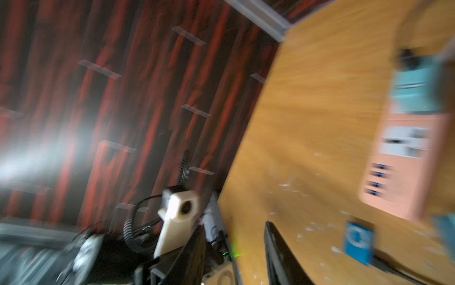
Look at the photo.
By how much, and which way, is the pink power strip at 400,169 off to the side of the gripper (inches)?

Right 7.4 inches.

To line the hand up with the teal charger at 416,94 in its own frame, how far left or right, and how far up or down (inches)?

Right 6.9 inches, then up 2.3 inches.

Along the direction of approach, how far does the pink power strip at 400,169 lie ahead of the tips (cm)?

8.3 centimetres.

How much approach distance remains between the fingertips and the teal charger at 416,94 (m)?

0.092 metres.

